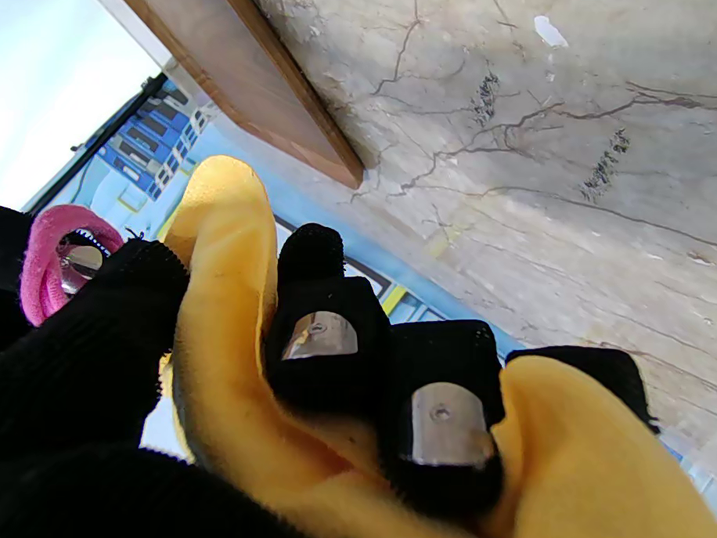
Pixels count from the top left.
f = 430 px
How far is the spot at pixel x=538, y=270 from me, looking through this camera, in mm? 275 mm.
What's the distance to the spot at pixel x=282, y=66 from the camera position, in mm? 287 mm.
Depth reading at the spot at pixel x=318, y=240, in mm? 108 mm.
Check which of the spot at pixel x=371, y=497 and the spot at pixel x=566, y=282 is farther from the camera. The spot at pixel x=566, y=282.
